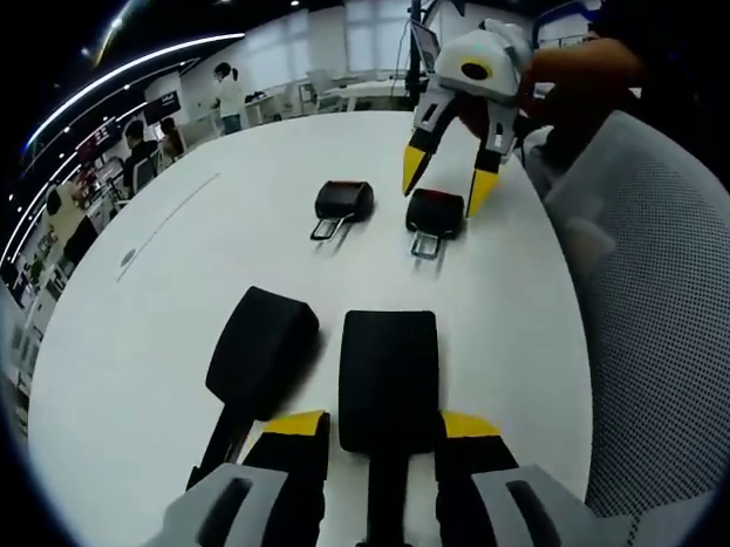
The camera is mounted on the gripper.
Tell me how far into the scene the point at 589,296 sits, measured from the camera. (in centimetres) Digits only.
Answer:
16.9
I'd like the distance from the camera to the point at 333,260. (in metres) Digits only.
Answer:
0.214
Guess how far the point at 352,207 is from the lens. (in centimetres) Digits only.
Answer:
23.0
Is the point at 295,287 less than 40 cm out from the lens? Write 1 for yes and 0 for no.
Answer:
1
